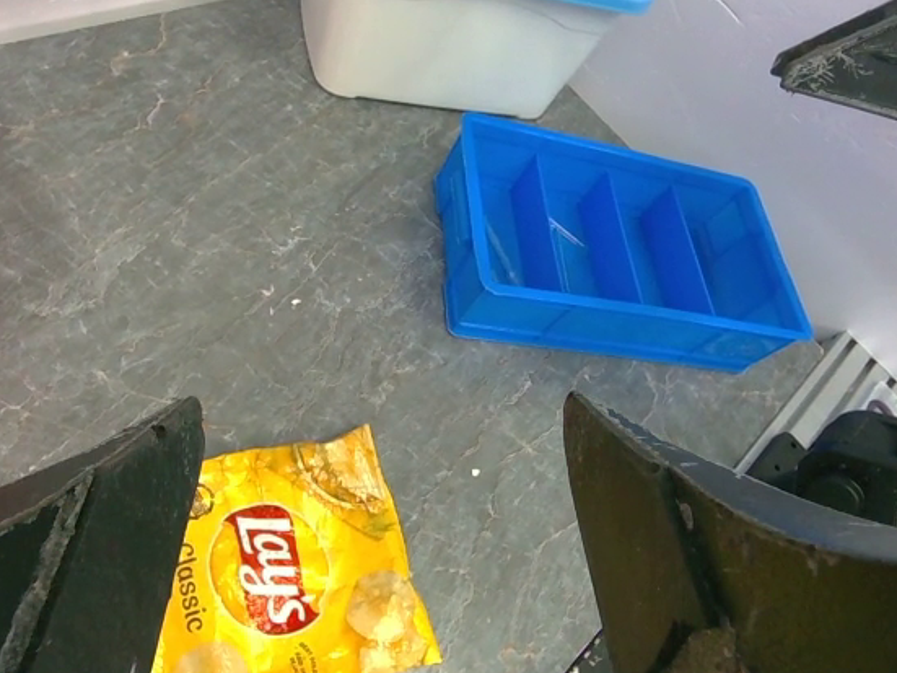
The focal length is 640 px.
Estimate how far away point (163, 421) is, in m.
0.126
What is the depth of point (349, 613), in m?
0.416
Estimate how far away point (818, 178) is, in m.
0.698
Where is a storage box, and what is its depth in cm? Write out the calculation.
Pixel: (588, 246)
Opposite edges: (611, 354), (636, 153)
Size in the image = √((636 − 611)² + (354 − 153)²) = 203 px
Actual size ≈ 20.9 cm
Distance from the camera = focal length × actual size / size in the image = 640 × 20.9 / 203 = 65.9 cm
